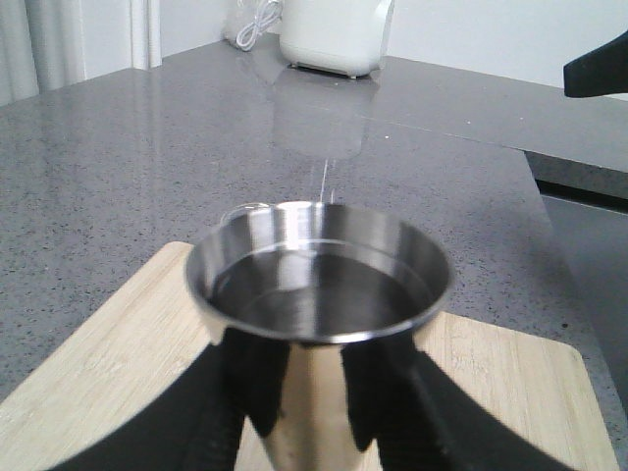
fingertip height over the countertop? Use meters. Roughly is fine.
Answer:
0.13
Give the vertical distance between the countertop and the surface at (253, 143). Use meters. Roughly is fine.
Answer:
0.00
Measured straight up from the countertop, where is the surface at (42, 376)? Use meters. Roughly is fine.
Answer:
0.02
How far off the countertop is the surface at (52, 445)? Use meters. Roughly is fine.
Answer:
0.02
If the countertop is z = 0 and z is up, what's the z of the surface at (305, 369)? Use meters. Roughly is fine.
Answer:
0.16
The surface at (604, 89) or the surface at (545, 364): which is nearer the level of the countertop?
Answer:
surface at (545, 364)
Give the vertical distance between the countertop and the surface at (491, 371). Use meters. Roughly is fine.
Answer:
0.02
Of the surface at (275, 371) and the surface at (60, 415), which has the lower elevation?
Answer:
surface at (60, 415)
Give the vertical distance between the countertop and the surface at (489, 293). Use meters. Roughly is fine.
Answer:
0.00
